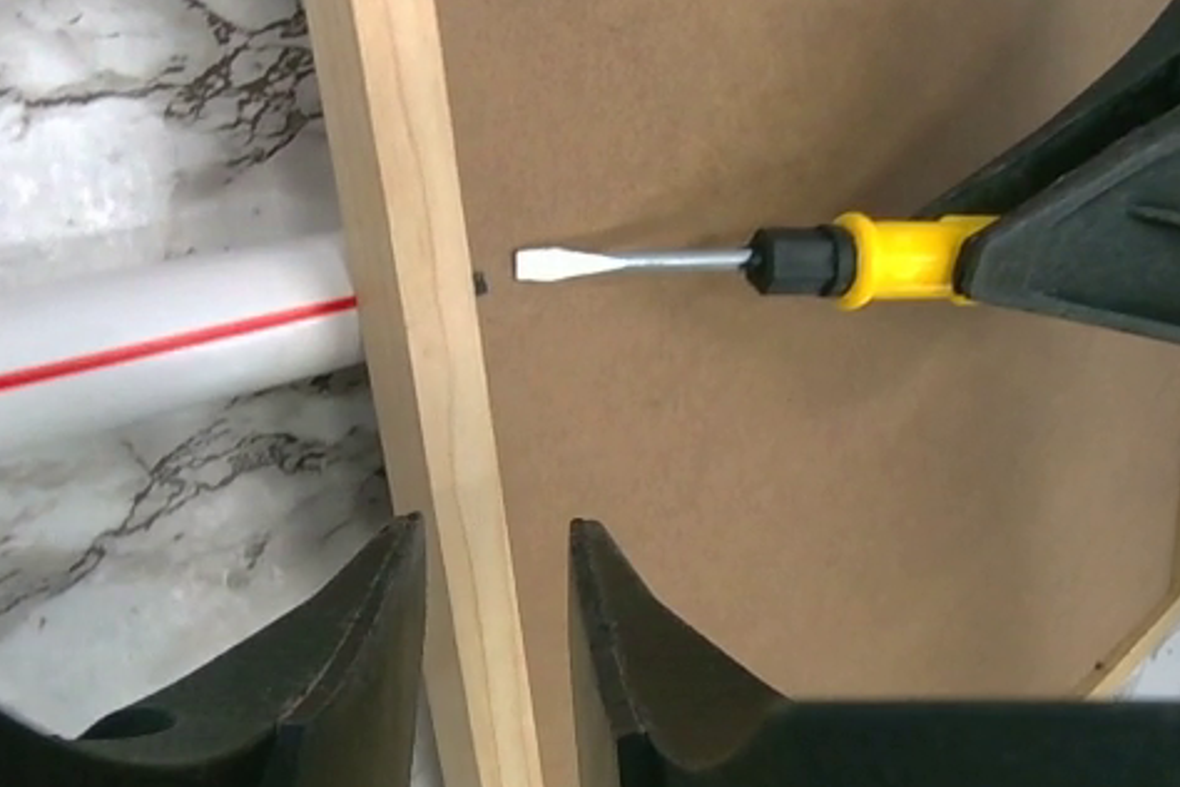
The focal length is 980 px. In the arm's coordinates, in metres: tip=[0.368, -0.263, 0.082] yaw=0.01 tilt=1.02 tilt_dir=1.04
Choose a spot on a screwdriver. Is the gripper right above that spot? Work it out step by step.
Screwdriver: at (857, 257)
Going straight down, the gripper lands at: (303, 495)
Offset right in the picture ≈ 0.082 m
Offset up in the picture ≈ 0.048 m
Picture right, in the arm's axes = (cos(yaw), sin(yaw)) = (cos(0.01), sin(0.01)) = (1.000, 0.010)
Picture up, in the arm's axes = (-sin(yaw), cos(yaw)) = (-0.010, 1.000)
Move = offset right × picture right + offset up × picture up = 0.082 × (1.000, 0.010) + 0.048 × (-0.010, 1.000) = (0.082, 0.049) m
Target = tip + move = (0.368, -0.263) + (0.082, 0.049) = (0.450, -0.214) m
Distance to move = √(0.082² + 0.049²) = 0.096 m
Lined up (within 0.02 m)? 0.096 ≥ 0.02, so no
